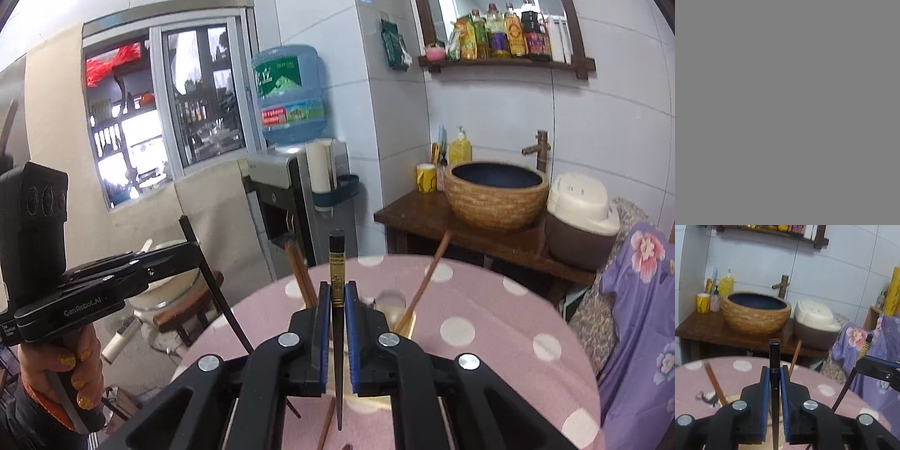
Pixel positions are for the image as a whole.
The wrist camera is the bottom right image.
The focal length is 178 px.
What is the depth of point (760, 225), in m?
0.972
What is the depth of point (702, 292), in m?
1.148
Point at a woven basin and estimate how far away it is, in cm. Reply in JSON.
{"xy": [757, 313], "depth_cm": 81.1}
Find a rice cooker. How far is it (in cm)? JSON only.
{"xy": [815, 319], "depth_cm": 78.4}
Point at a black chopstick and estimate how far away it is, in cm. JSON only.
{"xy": [774, 359], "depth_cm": 11.5}
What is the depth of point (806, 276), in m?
1.188
